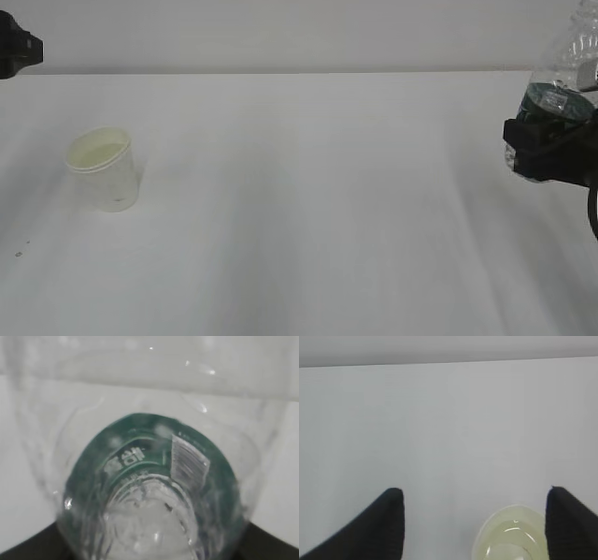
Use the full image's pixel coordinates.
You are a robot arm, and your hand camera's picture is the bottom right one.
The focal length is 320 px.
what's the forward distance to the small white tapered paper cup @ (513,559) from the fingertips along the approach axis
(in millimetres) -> 144
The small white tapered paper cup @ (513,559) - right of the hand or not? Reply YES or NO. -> YES
